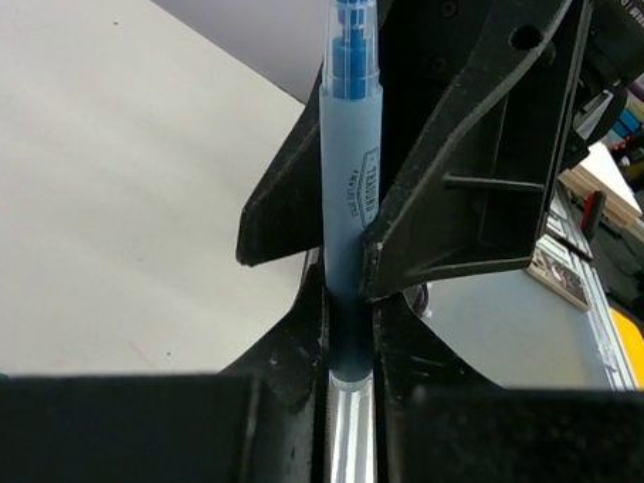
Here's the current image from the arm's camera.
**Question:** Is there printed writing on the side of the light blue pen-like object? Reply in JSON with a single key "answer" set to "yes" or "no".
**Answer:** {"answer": "yes"}

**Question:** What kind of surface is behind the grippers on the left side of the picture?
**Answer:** It is a plain, smooth, pale off-white surface with a few small dark specks.

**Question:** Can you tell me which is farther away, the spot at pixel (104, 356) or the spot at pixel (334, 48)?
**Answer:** The spot at pixel (104, 356).

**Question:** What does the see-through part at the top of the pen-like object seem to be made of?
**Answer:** It seems to be made of clear plastic.

